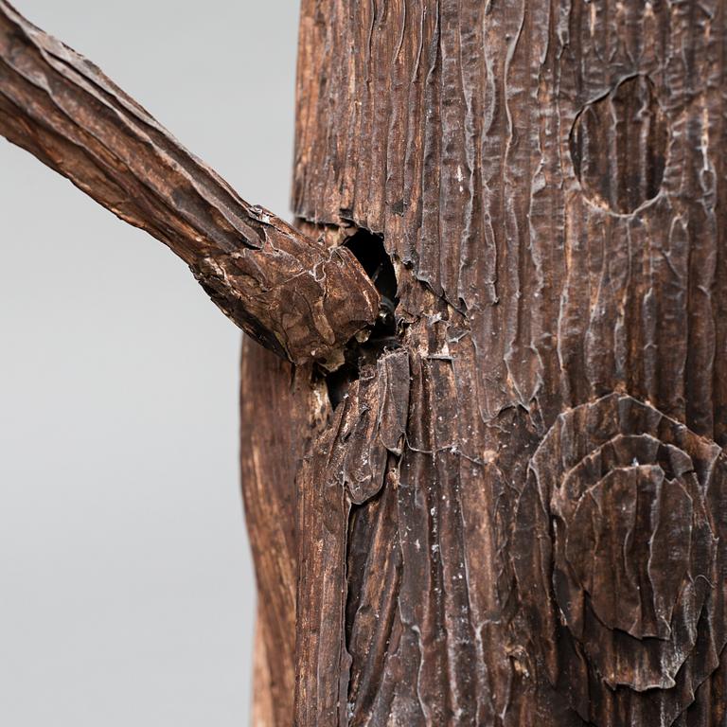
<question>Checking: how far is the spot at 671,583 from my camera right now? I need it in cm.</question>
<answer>Roughly 35.9 cm.</answer>
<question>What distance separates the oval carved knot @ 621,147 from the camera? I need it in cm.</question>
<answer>35.9 cm.</answer>
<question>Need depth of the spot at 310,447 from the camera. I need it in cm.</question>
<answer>41.1 cm from the camera.</answer>
